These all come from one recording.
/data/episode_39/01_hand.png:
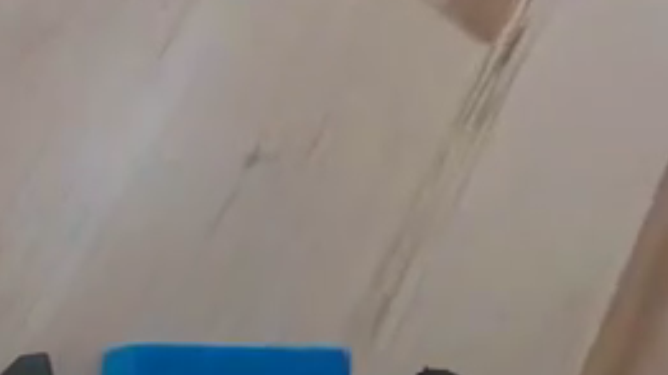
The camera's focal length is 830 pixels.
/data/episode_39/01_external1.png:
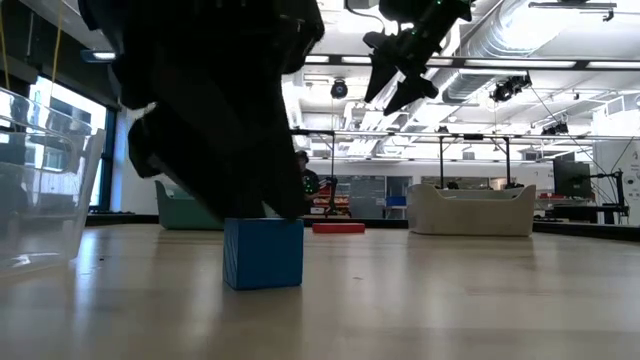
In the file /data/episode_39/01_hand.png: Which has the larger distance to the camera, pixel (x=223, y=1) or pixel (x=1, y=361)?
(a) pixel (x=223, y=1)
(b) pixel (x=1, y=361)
(a) pixel (x=223, y=1)

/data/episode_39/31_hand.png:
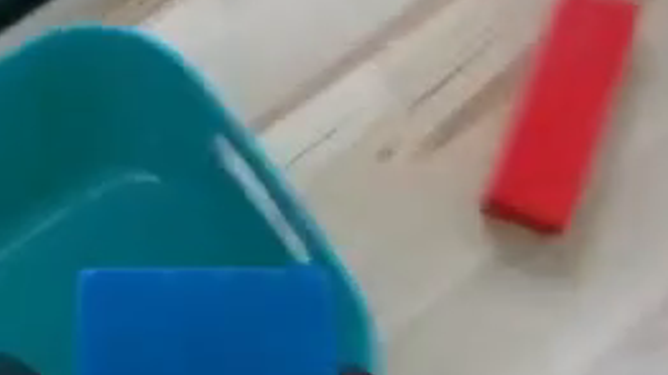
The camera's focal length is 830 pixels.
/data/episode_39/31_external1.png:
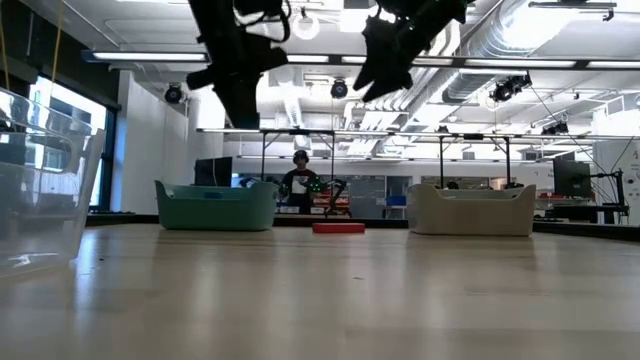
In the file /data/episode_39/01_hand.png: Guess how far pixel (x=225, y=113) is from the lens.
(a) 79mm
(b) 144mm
(b) 144mm

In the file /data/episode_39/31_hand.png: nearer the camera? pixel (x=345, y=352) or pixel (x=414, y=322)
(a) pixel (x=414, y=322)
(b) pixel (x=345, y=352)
(b) pixel (x=345, y=352)

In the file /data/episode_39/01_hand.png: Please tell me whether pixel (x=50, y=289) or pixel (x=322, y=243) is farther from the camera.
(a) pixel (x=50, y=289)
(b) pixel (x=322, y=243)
(b) pixel (x=322, y=243)

